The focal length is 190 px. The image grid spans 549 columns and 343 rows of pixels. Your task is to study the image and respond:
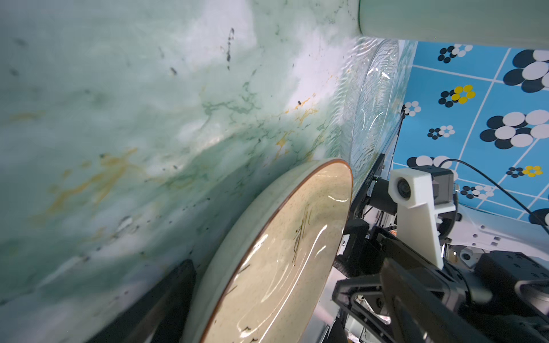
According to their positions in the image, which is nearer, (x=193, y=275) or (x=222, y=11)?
(x=222, y=11)

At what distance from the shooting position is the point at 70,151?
0.052m

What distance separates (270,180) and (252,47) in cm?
7.6

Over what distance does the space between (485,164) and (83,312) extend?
0.802m

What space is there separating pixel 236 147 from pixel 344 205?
141 mm

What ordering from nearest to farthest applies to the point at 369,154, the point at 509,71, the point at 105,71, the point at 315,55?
the point at 105,71, the point at 315,55, the point at 369,154, the point at 509,71

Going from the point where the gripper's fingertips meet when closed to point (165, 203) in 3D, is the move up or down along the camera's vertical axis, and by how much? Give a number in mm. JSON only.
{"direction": "up", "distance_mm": 34}

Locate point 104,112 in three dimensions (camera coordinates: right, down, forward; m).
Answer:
(-0.052, -0.013, 0.055)

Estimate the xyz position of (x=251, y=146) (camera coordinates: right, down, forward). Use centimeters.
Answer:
(-1.9, -0.7, 10.7)

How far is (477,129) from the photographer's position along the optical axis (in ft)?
1.715

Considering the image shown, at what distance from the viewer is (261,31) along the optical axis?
0.091 m

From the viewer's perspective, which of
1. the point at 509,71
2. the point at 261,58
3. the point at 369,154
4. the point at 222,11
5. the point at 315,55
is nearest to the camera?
the point at 222,11

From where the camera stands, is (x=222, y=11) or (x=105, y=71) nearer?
(x=105, y=71)

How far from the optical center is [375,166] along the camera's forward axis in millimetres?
442

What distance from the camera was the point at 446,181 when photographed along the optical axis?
178 mm

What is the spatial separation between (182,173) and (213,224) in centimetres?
3.4

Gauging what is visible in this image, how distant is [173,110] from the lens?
0.070 metres

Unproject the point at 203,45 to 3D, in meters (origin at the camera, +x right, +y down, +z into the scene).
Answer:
(-0.031, -0.040, 0.071)

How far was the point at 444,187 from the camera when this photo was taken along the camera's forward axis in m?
0.178

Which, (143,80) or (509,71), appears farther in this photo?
(509,71)

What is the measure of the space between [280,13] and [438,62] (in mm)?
593

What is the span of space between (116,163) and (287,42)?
0.094 meters

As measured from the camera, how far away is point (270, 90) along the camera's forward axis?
0.106 meters

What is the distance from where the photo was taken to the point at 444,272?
169 millimetres

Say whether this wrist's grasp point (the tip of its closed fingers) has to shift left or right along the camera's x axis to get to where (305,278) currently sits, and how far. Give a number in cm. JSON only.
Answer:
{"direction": "right", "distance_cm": 2.1}

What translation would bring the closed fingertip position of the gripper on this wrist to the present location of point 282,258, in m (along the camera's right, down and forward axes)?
(-0.003, 0.026, 0.065)

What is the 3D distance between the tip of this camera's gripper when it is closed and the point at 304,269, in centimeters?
11.8
